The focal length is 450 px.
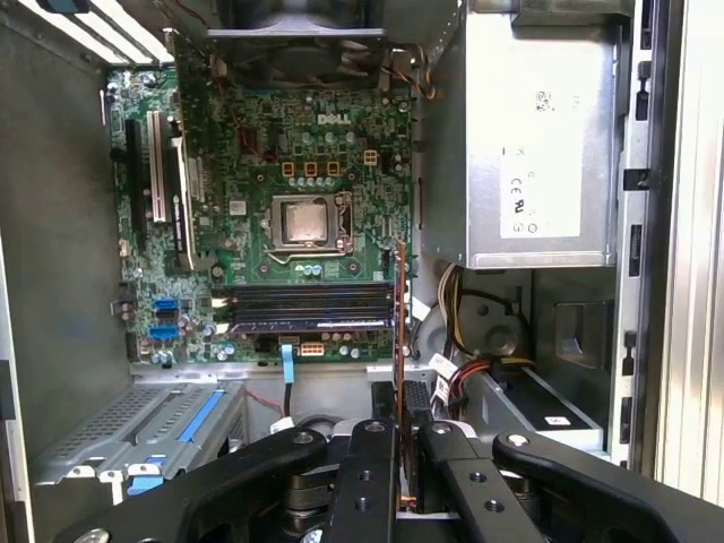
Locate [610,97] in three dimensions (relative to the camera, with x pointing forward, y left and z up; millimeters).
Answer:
(229, -128, 92)

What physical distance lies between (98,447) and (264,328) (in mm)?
135

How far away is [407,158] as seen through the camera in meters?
0.369

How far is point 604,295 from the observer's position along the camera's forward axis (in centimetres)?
25.1

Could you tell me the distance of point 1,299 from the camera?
223 millimetres

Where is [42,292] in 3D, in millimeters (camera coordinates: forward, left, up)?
(283, 205, -10)

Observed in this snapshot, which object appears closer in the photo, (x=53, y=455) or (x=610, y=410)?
(x=610, y=410)

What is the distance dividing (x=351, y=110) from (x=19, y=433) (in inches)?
12.09

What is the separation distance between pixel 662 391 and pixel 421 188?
0.745ft

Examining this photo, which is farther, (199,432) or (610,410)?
(199,432)

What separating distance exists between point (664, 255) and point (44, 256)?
14.33 inches

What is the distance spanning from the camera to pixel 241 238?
0.374m

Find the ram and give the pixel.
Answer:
(399,307)

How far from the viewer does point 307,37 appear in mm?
231

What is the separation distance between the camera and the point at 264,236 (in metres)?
0.374

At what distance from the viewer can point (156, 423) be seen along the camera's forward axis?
313 mm

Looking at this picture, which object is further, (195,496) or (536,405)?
(536,405)

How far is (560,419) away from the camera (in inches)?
10.35
